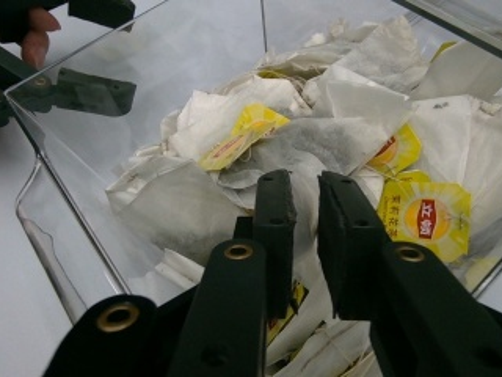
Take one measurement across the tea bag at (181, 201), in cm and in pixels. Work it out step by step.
Physical size ~ 3.4 cm
Endpoints: (146, 237), (208, 174)
Apparent size = sqrt((208 - 146)**2 + (237 - 174)**2) = 88 px
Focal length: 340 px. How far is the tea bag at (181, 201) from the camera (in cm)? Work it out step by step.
Distance = focal length * physical size / apparent size = 340 * 3.4 / 88 = 13.1 cm
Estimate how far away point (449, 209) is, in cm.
12.2
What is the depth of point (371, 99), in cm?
12.4
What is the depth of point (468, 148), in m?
0.124
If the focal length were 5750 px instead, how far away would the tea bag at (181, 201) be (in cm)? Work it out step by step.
Distance = focal length * physical size / apparent size = 5750 * 3.4 / 88 = 222.2 cm
